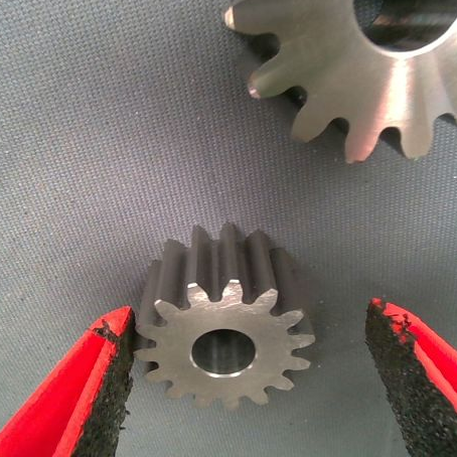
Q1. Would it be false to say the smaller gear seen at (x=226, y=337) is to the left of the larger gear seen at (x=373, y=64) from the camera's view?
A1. no

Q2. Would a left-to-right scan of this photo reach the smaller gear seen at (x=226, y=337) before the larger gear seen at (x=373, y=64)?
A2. yes

